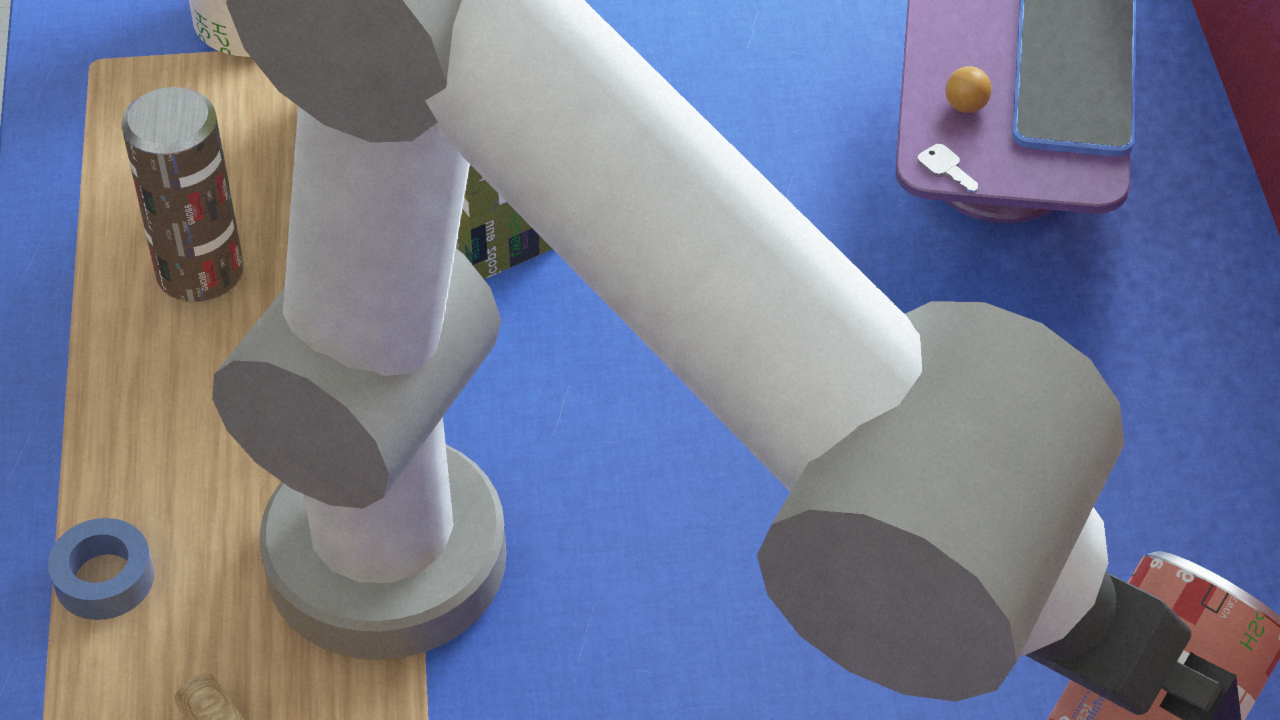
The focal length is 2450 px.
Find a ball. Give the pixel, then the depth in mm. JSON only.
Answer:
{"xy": [968, 89], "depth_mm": 1426}

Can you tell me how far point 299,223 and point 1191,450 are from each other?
56.7 centimetres

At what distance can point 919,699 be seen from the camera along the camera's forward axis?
4.224 ft

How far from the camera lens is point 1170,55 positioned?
1.604 m

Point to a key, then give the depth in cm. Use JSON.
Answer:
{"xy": [945, 166], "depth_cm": 141.3}

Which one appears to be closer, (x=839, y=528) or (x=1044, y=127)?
(x=839, y=528)

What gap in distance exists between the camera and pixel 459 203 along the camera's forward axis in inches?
42.74

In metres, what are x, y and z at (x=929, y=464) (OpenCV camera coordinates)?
(0.101, 0.036, 0.851)

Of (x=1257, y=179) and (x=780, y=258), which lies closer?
(x=780, y=258)

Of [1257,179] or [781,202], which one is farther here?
[1257,179]

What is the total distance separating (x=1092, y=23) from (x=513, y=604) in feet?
1.659

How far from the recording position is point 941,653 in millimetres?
875

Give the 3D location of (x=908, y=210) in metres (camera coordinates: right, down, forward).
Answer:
(0.166, -0.093, 1.514)

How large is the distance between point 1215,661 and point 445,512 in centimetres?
42.4

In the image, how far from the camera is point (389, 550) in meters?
1.270

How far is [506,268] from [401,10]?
1.861 feet

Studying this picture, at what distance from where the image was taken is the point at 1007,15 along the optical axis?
4.923 feet

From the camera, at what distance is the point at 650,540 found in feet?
4.440

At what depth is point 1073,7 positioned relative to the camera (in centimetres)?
149.3
